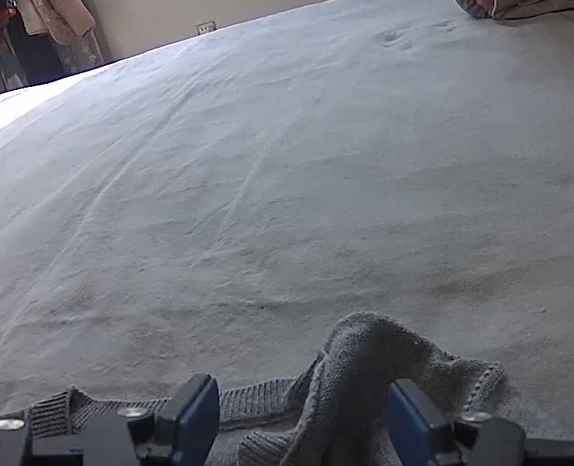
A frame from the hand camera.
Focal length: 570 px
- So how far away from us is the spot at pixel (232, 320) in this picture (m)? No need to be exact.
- 0.31 m
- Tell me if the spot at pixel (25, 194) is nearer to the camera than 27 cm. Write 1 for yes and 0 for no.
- 0
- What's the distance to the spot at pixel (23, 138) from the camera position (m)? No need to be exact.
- 0.95 m
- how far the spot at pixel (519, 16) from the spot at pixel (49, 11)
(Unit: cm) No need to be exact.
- 208 cm
